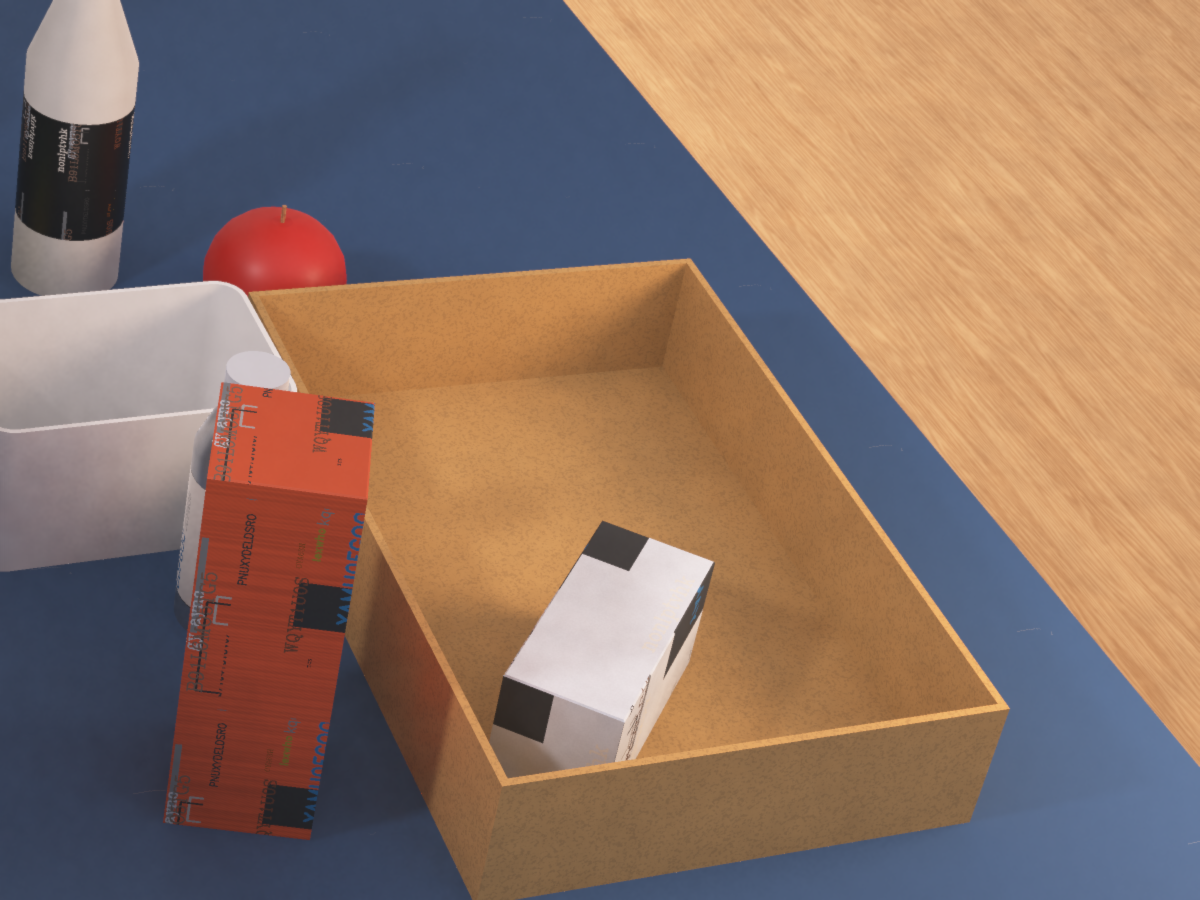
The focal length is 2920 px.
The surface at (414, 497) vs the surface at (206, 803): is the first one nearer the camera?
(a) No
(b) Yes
(a) No
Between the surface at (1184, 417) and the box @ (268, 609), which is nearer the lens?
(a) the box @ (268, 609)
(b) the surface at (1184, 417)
(a) the box @ (268, 609)
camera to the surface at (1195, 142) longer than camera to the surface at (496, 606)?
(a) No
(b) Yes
(b) Yes
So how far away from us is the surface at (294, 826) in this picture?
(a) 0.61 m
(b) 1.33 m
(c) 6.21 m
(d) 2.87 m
(b) 1.33 m
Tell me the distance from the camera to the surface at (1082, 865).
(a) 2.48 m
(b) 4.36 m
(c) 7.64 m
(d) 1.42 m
(d) 1.42 m
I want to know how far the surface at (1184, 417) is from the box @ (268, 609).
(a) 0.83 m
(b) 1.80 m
(b) 1.80 m
